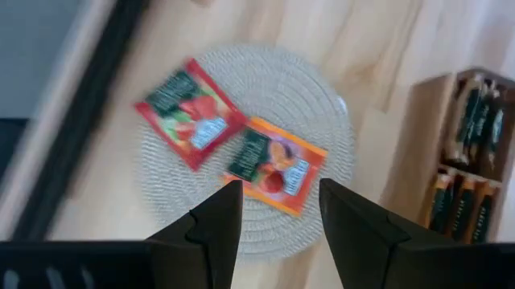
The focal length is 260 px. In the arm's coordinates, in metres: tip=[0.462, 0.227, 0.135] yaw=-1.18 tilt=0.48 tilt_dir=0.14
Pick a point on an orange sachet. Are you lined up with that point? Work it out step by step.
Orange sachet: pixel (275, 164)
Going straight down, the gripper lands at: (253, 184)
Offset right in the image ≈ 0.019 m
Offset up in the image ≈ 0.018 m
Image right, in the arm's axes = (cos(yaw), sin(yaw)) = (cos(-1.18), sin(-1.18)) = (0.381, -0.925)
Image up, in the arm's axes = (-sin(yaw), cos(yaw)) = (0.925, 0.381)
Move = offset right × image right + offset up × image up = 0.019 × (0.381, -0.925) + 0.018 × (0.925, 0.381) = (0.024, -0.011) m
Goal = tip + move = (0.462, 0.227) + (0.024, -0.011) = (0.486, 0.216) m
Distance to move = √(0.024² + (-0.011)²) = 0.026 m
Lined up (within 0.02 m)? 0.026 ≥ 0.02, so no
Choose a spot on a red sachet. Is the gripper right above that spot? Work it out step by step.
Red sachet: pixel (189, 113)
Going straight down, the gripper lands at: (253, 184)
Offset right in the image ≈ -0.055 m
Offset up in the image ≈ 0.061 m
Image right, in the arm's axes = (cos(yaw), sin(yaw)) = (cos(-1.18), sin(-1.18)) = (0.381, -0.925)
Image up, in the arm's axes = (-sin(yaw), cos(yaw)) = (0.925, 0.381)
Move = offset right × image right + offset up × image up = -0.055 × (0.381, -0.925) + 0.061 × (0.925, 0.381) = (0.035, 0.074) m
Goal = tip + move = (0.462, 0.227) + (0.035, 0.074) = (0.497, 0.301) m
Distance to move = √(0.035² + 0.074²) = 0.082 m
Lined up (within 0.02 m)? 0.082 ≥ 0.02, so no
